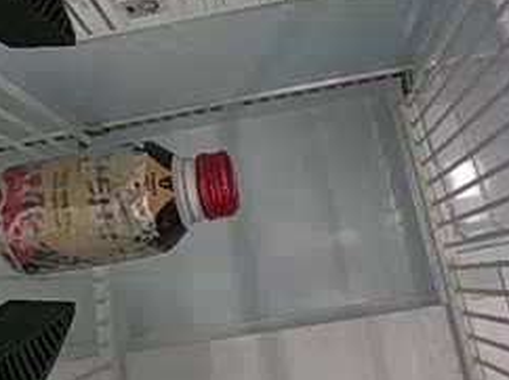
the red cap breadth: 2.1 cm
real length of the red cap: 3.4 cm
